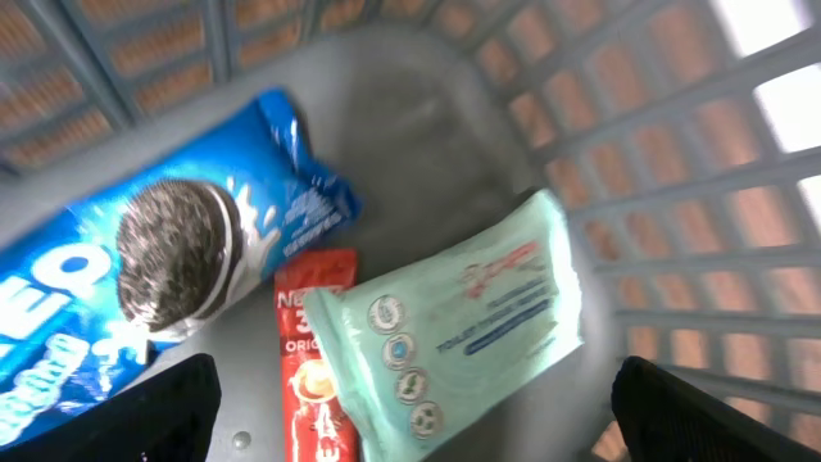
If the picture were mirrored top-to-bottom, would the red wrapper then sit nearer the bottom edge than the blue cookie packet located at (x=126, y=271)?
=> No.
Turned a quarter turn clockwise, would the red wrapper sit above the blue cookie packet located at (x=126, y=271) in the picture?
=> No.
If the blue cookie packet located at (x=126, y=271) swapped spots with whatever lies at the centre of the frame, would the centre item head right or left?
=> Left.
